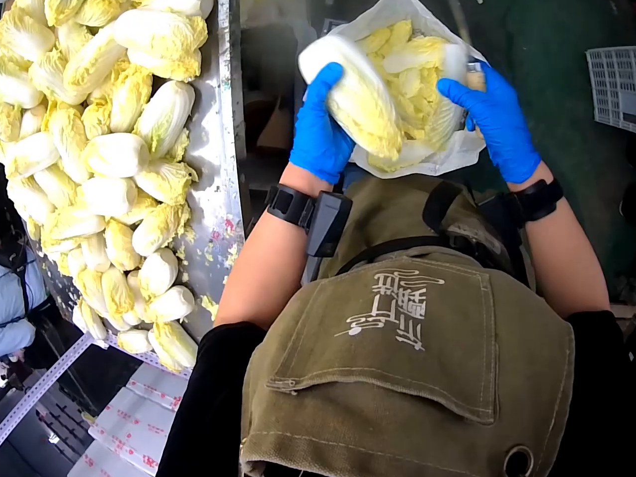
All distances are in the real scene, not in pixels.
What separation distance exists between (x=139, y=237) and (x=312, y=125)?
44.3 cm

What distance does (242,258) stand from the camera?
0.347 m

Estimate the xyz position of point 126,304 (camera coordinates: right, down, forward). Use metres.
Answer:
(-0.426, 0.152, 0.576)

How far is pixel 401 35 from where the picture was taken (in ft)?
1.561

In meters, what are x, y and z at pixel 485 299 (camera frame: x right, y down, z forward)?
(0.123, 0.046, 0.198)

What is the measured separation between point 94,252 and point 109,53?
0.440m

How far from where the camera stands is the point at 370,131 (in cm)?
30.2

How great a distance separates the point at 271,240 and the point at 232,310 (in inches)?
3.72

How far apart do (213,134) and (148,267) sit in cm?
33.4

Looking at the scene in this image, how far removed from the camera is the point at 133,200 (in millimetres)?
485

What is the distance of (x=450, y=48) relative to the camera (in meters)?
0.272

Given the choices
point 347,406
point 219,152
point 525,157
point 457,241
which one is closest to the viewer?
point 347,406

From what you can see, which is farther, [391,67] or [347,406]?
[391,67]

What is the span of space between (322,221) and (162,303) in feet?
1.647

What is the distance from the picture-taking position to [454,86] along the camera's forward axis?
0.271 meters

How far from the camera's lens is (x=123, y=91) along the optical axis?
39.7 cm

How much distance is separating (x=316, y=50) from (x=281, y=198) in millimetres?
165

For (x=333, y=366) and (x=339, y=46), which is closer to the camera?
(x=333, y=366)

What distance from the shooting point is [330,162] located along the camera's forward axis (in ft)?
1.071

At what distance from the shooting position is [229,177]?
19.10 inches

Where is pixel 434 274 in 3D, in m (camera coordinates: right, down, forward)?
(0.093, 0.029, 0.232)

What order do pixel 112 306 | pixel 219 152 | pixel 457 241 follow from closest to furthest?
pixel 457 241 → pixel 219 152 → pixel 112 306

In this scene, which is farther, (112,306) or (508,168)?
(112,306)
